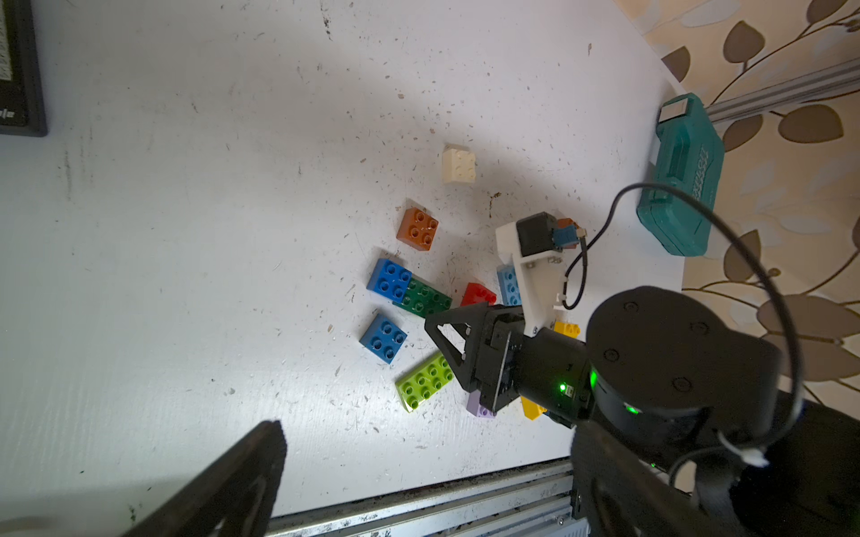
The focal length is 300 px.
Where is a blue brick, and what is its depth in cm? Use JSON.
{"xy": [383, 338], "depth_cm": 28.9}
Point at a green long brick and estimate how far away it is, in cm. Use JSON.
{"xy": [416, 386], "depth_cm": 31.3}
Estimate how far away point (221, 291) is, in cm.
23.2
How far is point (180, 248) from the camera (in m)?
0.218
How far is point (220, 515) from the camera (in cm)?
6.8
